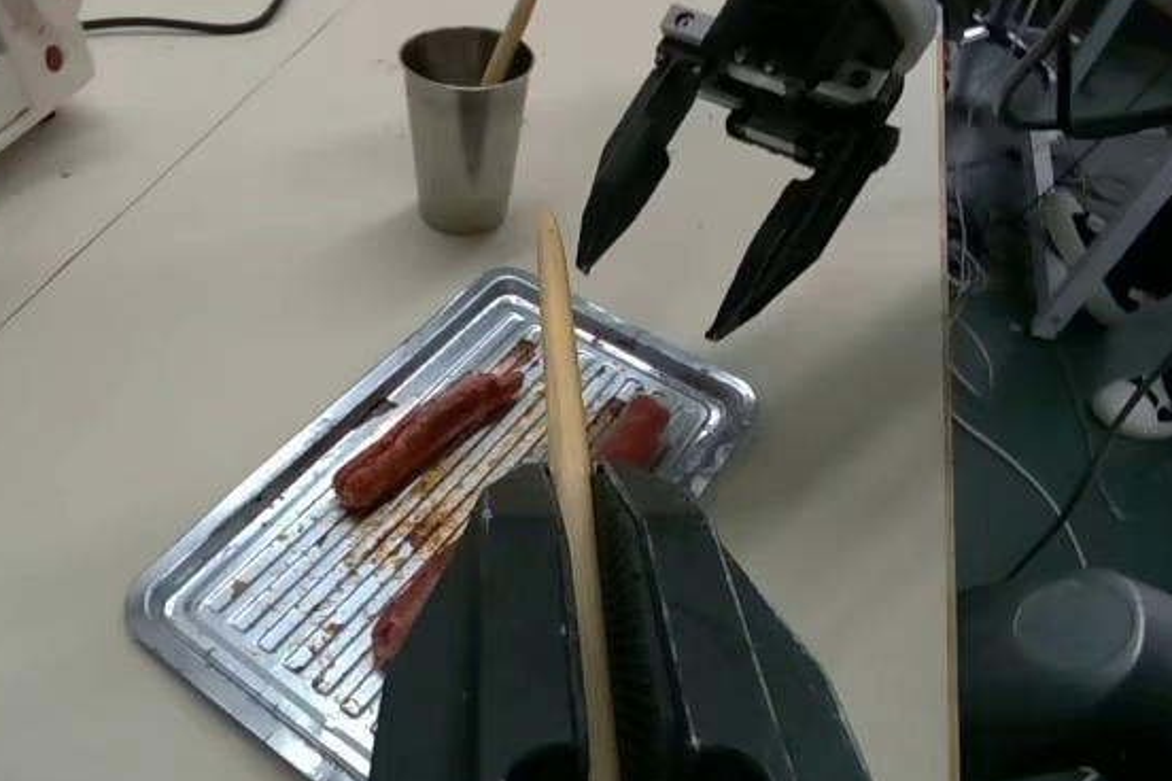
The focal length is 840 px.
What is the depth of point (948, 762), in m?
0.261
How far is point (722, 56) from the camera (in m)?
0.276
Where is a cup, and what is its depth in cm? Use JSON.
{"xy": [468, 130], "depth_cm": 39.0}
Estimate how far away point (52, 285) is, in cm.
39.7
